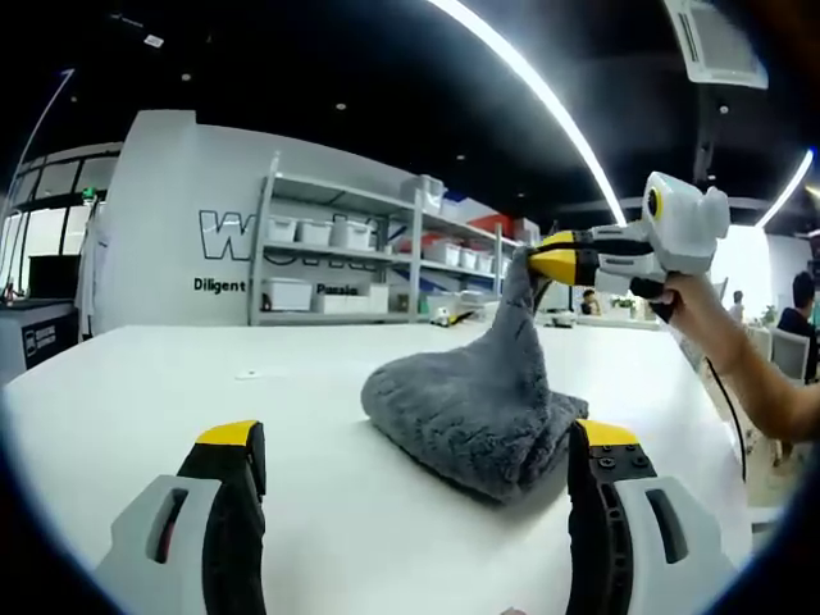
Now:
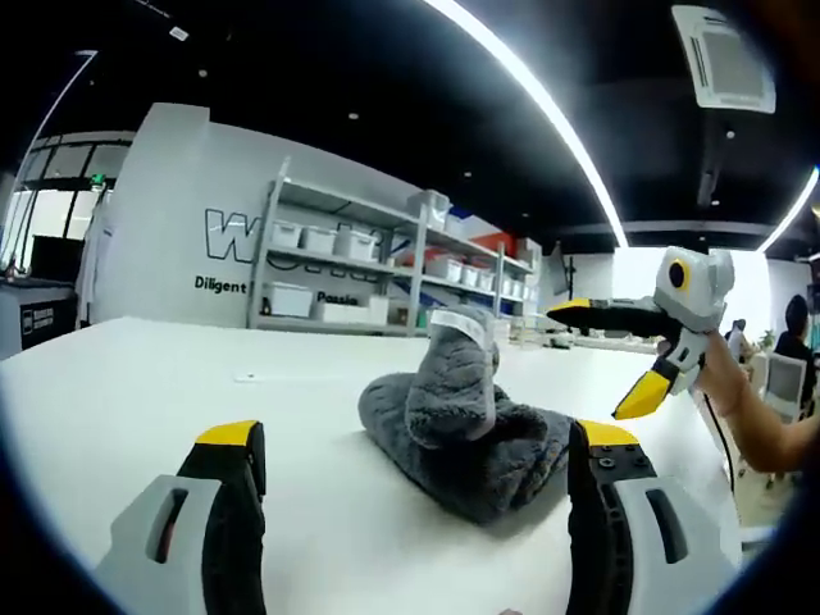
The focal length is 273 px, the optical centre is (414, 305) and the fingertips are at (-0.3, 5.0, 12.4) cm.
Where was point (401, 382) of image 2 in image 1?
[400, 367]
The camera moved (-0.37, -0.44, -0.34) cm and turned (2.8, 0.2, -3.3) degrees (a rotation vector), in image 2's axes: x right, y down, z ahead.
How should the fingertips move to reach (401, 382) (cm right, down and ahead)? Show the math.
In image 1: (400, 367)
Lens distortion: small
Without the rotation = (400, 367) rotated by (-2.8, -0.2, 3.3) degrees = (395, 380)
Disparity in x = 395 − 401 = -6 px, too small to triangulate
Depth by eye ≈ 25.3 cm
Right of the camera ≈ -1.2 cm
Down from the camera ≈ 7.3 cm
Offset = (right, down, depth) − fingertips = (-1.2, 7.3, 25.3) − (-0.3, 5.0, 12.4) = (-0.9, 2.3, 12.9) cm
Between the fingers? no
